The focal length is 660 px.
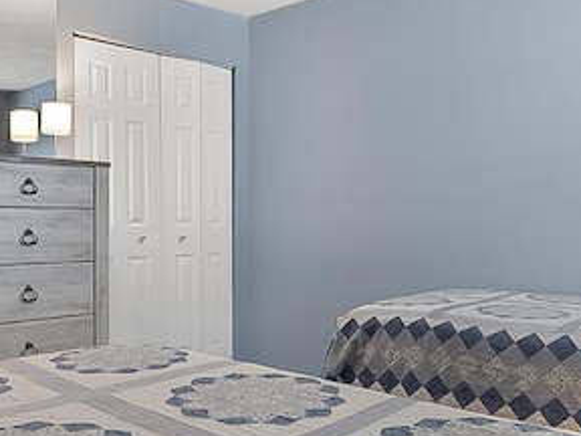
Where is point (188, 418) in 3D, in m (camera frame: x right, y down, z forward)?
(-0.20, 0.39, 1.26)

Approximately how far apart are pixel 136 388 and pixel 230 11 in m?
3.61

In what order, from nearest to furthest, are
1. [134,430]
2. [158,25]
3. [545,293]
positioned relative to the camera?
[134,430]
[545,293]
[158,25]

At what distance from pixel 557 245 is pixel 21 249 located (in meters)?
2.57

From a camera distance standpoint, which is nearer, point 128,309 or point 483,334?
point 483,334

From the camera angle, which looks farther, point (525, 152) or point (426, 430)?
point (525, 152)

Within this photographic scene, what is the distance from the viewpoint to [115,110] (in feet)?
12.7

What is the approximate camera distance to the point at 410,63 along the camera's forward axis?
13.0 feet

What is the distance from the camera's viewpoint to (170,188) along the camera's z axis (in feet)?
13.8

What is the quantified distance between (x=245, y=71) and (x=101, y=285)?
7.15 feet

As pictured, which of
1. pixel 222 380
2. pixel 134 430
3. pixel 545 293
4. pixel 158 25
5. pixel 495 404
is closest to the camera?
pixel 134 430

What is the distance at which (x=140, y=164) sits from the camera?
4.03 meters

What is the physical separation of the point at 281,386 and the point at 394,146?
2700 mm

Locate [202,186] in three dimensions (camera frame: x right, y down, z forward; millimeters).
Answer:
(-601, -209, 4428)

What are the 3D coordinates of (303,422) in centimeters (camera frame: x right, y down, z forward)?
(2, 39, 127)

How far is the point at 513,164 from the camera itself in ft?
11.8

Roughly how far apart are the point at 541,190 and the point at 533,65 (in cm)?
64

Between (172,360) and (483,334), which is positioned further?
(483,334)

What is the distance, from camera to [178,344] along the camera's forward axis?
166 inches

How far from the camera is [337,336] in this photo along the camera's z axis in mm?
2765

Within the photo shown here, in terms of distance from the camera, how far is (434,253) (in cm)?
384

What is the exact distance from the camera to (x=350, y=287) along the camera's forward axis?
420 cm

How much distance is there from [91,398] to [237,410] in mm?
325
